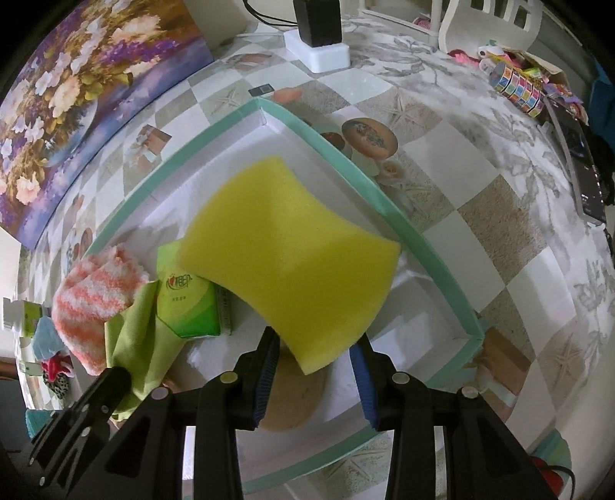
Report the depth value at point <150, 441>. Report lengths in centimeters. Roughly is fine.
4 centimeters.
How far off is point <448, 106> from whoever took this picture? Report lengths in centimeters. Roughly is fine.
16 centimeters.
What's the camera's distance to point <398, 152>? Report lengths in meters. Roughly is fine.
0.16 meters.
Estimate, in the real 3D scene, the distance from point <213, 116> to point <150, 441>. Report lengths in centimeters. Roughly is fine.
27 centimeters.
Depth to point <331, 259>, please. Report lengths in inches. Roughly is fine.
4 inches.
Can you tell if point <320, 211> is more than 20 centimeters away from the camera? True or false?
False.
